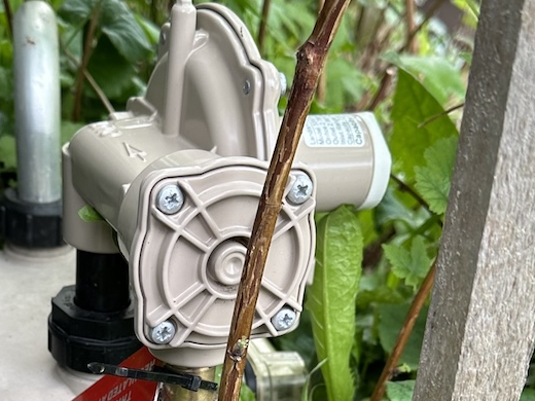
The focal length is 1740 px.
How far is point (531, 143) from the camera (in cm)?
72.9
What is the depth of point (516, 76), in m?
0.717
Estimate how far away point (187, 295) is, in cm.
88.4
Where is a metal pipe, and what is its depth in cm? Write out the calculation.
Pixel: (37, 101)
Edge pixels: (35, 1), (40, 201)
Size in pixels = sqrt((40 - 35)^2 + (201 - 1)^2) = 200 px
Real size ≈ 13.4 cm
Distance from the camera = focal length * real size / size in pixels = 1740 * 13.4 / 200 = 116.6 cm
